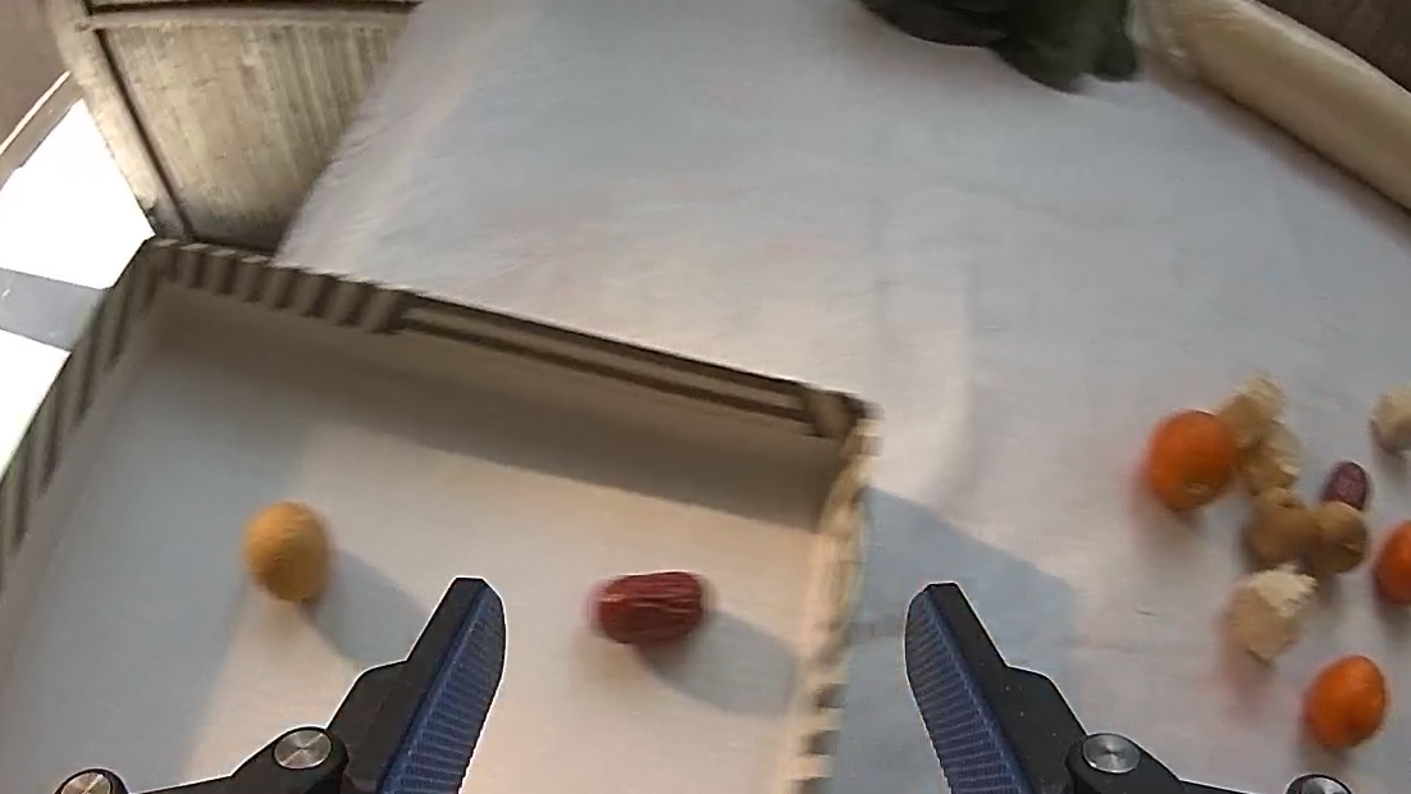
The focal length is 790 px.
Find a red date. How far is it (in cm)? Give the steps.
Position in the image: (652, 608)
Opposite edges: (590, 612), (707, 612)
Size in pixels = 707 − 590 = 117 px
True size ≈ 2.7 cm
Distance from the camera = focal length × true size ÷ size in pixels = 790 × 2.7 ÷ 117 = 18.2 cm
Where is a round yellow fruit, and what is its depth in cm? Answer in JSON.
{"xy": [287, 551], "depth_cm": 17.1}
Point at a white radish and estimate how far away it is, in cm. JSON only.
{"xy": [1314, 100], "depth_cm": 32.7}
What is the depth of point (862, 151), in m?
0.291
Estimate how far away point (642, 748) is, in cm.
17.7
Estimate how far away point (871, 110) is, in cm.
30.5
